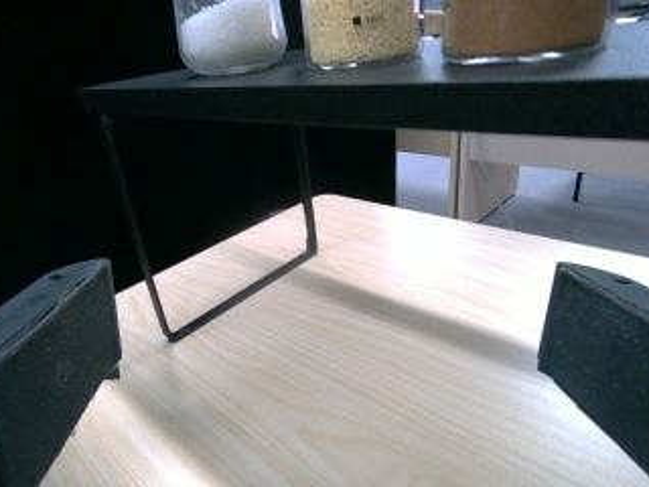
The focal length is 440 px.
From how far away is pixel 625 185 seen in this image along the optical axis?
2.19 m

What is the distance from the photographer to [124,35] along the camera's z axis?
1.02 meters

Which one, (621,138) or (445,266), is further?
(445,266)

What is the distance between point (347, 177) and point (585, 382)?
1.41 m

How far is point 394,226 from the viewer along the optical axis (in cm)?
56.4

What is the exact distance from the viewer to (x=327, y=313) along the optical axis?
407 mm

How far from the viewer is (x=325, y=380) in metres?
0.33

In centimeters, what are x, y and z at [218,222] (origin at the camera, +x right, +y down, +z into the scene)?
(-31.4, -6.2, 127.3)

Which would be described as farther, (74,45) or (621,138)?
(74,45)

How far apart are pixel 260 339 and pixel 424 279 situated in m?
0.18

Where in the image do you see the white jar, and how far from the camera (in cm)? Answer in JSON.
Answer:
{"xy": [230, 31], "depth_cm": 24.3}

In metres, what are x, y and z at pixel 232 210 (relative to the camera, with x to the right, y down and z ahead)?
(-0.271, -0.097, 1.269)

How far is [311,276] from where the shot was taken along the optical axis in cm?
46.8

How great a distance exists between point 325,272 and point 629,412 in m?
0.40

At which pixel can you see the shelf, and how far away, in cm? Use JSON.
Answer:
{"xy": [467, 96], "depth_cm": 13.8}

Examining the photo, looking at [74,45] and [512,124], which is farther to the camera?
[74,45]

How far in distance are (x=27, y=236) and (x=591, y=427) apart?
119.6 cm

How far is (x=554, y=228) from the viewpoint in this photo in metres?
1.89

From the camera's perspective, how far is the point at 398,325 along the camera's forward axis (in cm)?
38.4
